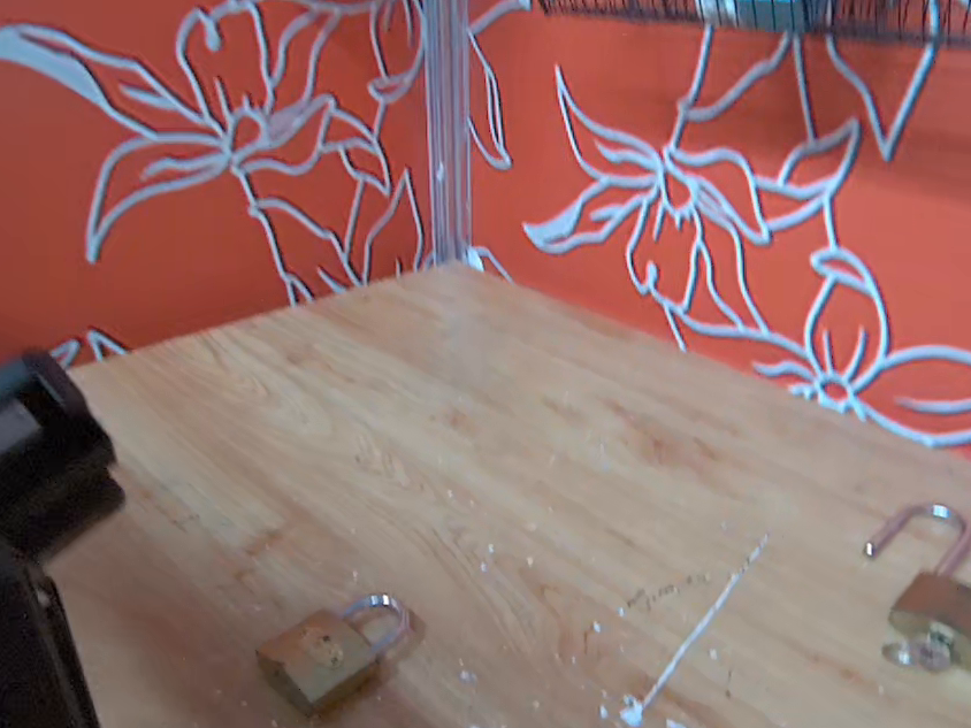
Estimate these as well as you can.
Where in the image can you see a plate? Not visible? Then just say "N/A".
N/A
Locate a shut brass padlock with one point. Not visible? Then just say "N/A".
[329, 657]
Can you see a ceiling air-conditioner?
No.
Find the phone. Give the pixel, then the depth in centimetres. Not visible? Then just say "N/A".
N/A
